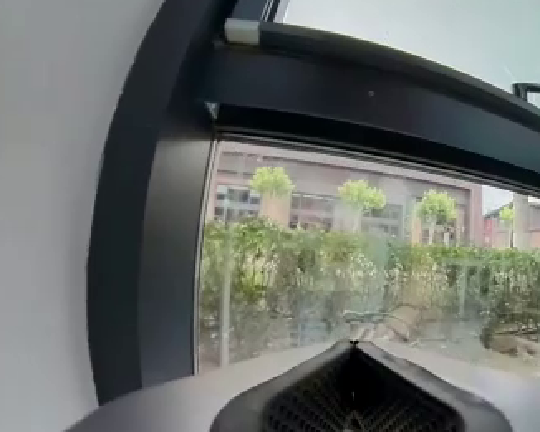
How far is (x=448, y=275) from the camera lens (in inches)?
12.11

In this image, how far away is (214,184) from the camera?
31.2 centimetres

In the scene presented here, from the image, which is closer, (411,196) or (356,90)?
(356,90)

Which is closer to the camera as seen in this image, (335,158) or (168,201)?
(168,201)

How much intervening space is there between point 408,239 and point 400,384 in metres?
0.292

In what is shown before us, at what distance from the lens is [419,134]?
0.213 meters

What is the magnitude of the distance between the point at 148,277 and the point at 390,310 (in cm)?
30.1

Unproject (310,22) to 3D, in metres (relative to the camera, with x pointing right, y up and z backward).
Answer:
(0.039, 0.267, -0.295)

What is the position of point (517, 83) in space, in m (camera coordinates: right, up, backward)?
(0.370, 0.221, -0.239)

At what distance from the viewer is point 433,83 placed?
0.212m

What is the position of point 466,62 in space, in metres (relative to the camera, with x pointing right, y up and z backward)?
(0.287, 0.252, -0.273)

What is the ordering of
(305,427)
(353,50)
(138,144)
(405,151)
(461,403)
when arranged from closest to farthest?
(461,403)
(305,427)
(138,144)
(353,50)
(405,151)

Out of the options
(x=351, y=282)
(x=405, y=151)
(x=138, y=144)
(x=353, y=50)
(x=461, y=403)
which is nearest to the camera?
(x=461, y=403)

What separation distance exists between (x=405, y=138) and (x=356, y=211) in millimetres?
116

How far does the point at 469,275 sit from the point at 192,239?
1.303 ft

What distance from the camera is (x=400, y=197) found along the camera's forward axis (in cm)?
31.2

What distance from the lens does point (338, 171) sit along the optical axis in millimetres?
316

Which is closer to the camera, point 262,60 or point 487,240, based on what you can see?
point 262,60

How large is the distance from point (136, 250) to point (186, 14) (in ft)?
0.615

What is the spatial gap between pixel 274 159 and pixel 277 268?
13.9 centimetres

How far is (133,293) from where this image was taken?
17.2cm

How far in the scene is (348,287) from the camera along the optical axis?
0.320 meters

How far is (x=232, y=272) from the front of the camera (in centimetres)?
31.5
